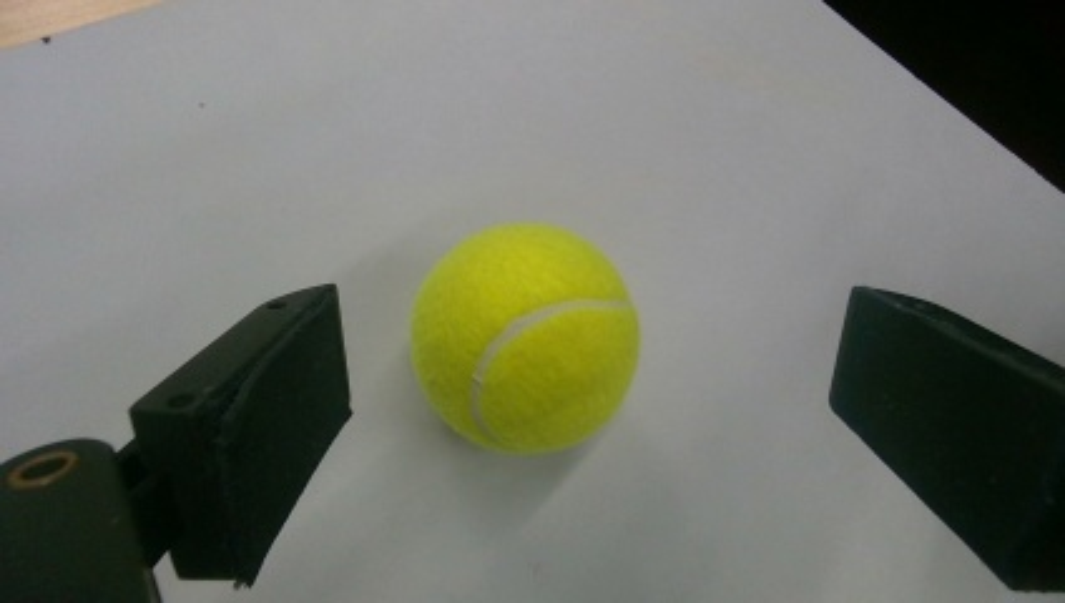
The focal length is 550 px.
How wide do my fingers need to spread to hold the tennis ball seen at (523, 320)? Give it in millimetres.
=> The tennis ball seen at (523, 320): about 59 mm.
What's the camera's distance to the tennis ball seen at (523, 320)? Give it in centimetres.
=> Around 13.1 cm.
